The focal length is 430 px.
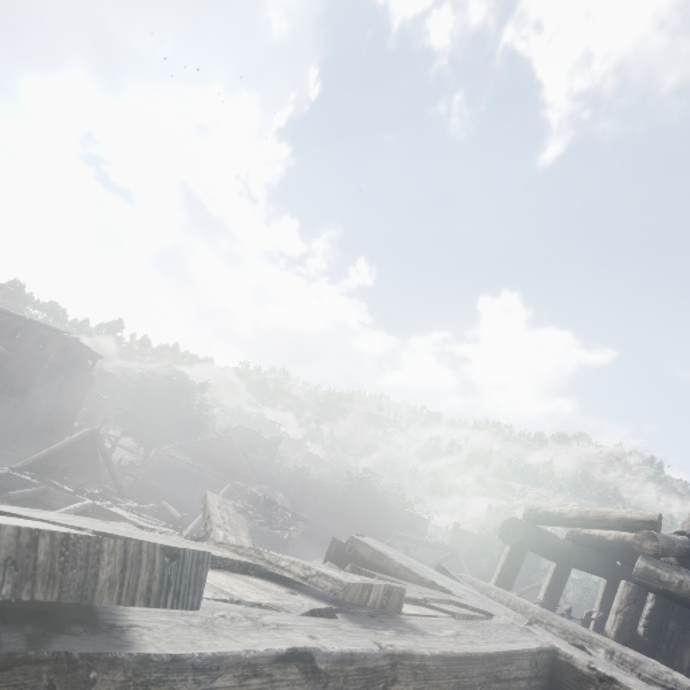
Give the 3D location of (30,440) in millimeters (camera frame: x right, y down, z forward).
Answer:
(-27997, 8713, 39311)

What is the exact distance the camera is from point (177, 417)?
51550 millimetres

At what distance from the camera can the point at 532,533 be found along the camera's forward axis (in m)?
8.76

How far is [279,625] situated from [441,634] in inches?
42.1

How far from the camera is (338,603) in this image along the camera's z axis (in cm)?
209

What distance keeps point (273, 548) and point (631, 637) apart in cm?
2455

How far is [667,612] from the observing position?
809 centimetres

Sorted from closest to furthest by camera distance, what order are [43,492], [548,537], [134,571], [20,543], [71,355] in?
1. [20,543]
2. [134,571]
3. [548,537]
4. [43,492]
5. [71,355]

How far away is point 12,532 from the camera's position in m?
0.81

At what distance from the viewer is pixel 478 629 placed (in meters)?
2.51

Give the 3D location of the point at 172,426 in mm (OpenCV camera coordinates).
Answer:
(-18769, 9193, 47491)

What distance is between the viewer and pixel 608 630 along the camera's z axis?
271 inches

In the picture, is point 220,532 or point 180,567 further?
point 220,532

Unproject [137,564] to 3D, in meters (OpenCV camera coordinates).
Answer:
(-0.45, 0.48, 0.93)

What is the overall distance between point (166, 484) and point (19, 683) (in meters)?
42.1

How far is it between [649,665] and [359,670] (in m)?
4.16

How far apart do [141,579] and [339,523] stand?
4396 centimetres

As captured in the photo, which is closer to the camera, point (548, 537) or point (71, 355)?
point (548, 537)

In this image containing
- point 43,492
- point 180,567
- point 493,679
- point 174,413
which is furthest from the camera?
point 174,413

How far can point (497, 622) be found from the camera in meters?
2.84

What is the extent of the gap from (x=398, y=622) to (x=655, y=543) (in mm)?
7372

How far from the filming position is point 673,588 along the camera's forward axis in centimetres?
657
